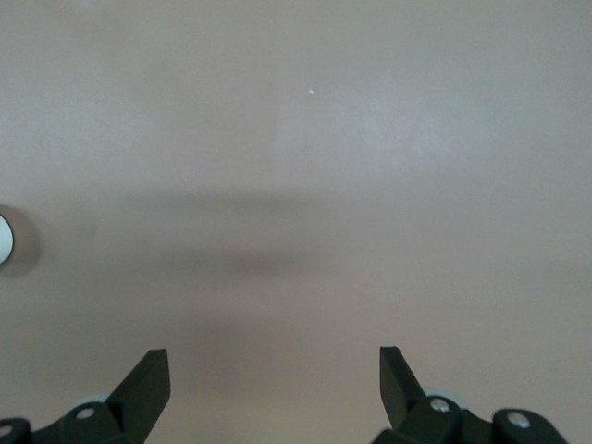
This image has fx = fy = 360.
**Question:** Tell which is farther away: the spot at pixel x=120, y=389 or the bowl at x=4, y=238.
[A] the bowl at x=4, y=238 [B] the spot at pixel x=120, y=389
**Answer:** A

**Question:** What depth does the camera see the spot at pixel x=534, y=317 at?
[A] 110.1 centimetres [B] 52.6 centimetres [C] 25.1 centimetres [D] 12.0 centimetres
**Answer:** B

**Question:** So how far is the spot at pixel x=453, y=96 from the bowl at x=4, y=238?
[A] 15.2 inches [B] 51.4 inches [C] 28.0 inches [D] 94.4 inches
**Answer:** C

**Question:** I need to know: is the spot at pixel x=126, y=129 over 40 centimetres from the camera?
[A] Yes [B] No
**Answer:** A

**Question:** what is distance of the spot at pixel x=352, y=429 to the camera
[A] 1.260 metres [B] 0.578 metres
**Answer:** B

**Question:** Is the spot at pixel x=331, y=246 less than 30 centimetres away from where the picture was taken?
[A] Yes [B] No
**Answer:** B

